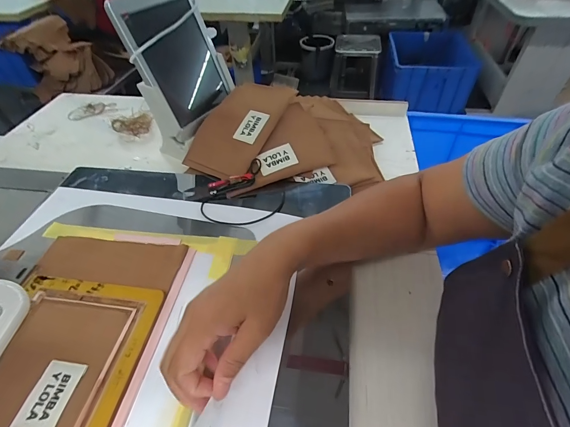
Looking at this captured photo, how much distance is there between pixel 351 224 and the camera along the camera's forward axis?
0.335 m

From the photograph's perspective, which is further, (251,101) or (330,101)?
(330,101)

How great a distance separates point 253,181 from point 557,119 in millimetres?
340

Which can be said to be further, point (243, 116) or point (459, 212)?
point (243, 116)

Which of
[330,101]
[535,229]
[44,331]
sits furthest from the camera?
[330,101]

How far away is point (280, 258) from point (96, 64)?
5.777 ft

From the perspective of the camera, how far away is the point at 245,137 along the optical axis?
0.497 metres

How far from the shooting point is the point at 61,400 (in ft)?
0.938

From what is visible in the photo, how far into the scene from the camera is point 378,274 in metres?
0.386

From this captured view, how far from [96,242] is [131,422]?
229 millimetres

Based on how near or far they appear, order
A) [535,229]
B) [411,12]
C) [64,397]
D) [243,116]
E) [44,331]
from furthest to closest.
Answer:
[411,12] → [243,116] → [44,331] → [64,397] → [535,229]

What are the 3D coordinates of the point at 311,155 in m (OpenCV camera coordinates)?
(0.042, -0.090, 0.487)

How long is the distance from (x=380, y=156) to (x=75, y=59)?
167.5cm

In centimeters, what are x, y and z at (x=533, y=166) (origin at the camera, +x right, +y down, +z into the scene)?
(18.3, -3.4, 23.0)

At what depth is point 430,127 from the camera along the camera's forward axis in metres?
0.724

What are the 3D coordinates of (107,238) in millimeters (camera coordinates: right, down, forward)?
(-236, 33, 416)

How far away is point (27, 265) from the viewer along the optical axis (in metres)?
0.373

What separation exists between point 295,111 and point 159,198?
0.856 ft

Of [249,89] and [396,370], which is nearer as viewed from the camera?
[396,370]

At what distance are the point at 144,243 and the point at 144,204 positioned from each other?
0.074 m

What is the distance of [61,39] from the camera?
164.0 centimetres

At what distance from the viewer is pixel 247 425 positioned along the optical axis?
0.270 metres

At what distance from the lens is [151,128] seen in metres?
0.637
